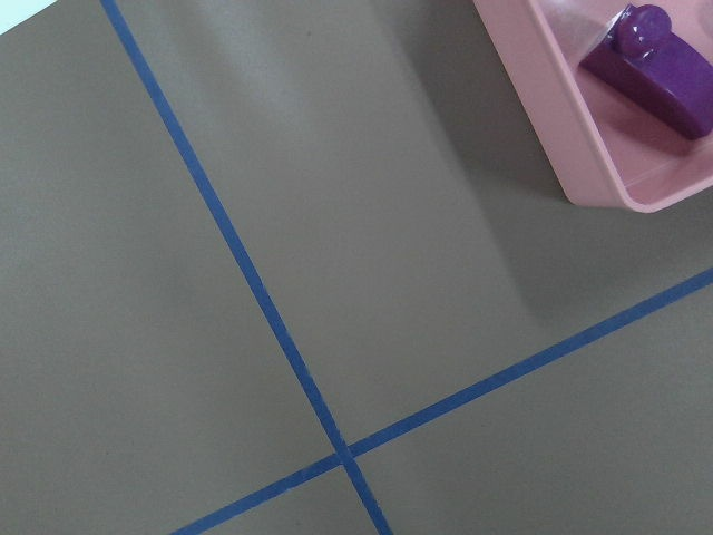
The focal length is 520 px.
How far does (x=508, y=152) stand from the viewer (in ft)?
1.213

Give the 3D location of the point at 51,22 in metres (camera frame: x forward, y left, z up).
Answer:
(0.388, 0.230, 0.187)

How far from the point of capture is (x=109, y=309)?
1.299 ft

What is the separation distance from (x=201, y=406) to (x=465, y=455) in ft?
0.661

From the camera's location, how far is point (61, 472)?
1.329 ft

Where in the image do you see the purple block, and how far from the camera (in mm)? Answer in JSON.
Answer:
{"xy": [658, 66], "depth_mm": 321}

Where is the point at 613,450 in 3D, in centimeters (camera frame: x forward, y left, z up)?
(37.5, -18.6, -13.1)

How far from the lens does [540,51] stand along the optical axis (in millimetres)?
283

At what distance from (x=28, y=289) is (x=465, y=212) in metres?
0.338

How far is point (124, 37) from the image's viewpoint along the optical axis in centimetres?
38.5

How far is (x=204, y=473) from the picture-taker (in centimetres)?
39.7

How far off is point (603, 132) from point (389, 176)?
15.2 centimetres

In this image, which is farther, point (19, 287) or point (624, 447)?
point (19, 287)

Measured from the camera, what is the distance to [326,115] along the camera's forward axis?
37.8 centimetres

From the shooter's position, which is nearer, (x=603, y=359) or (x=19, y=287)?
(x=603, y=359)

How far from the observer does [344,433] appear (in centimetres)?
38.9

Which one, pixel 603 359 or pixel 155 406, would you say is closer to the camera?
pixel 603 359

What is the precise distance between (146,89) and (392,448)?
324mm
